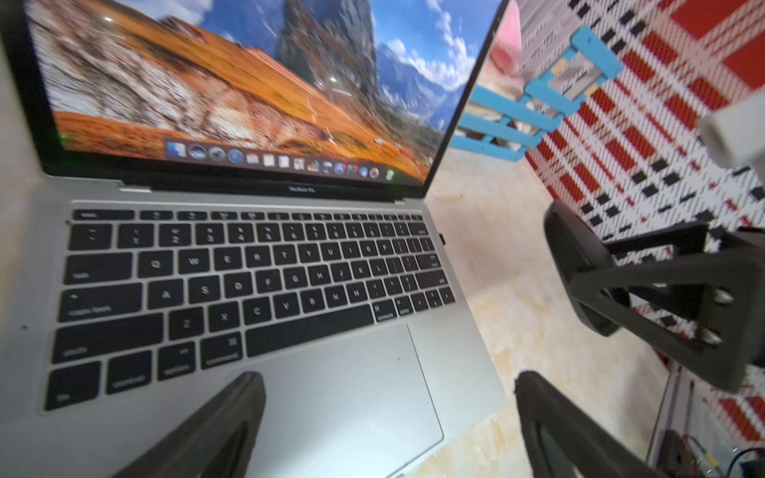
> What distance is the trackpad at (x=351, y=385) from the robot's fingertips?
Roughly 10.9 cm.
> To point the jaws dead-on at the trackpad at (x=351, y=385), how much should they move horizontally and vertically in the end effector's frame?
Left: 2.4 cm; down: 8.7 cm.
